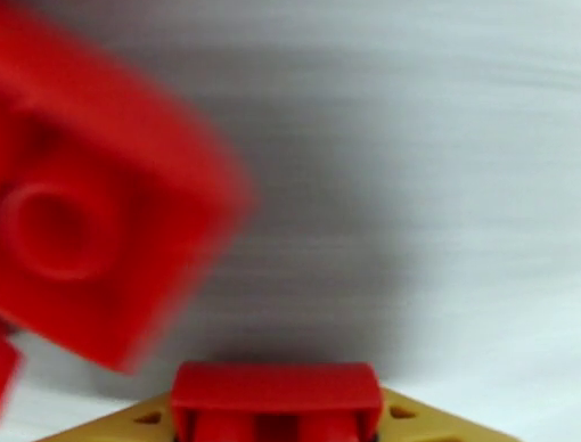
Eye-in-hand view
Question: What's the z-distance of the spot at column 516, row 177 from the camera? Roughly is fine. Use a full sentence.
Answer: The camera's distance to the spot at column 516, row 177 comes out to 8 cm.

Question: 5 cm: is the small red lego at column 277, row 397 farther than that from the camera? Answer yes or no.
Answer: yes

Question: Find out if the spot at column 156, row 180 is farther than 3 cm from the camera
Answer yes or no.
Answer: yes

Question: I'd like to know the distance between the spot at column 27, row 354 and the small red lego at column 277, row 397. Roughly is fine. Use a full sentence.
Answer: As the crow flies, the spot at column 27, row 354 to the small red lego at column 277, row 397 is 6 cm.

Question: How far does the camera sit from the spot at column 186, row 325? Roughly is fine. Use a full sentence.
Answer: The image puts the spot at column 186, row 325 at a depth of 8 cm.

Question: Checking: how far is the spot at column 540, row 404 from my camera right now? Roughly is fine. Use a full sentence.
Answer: The distance from the camera to the spot at column 540, row 404 is 12 cm.

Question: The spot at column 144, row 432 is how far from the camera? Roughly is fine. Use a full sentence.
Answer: The z-distance from the camera to the spot at column 144, row 432 is 7 cm.

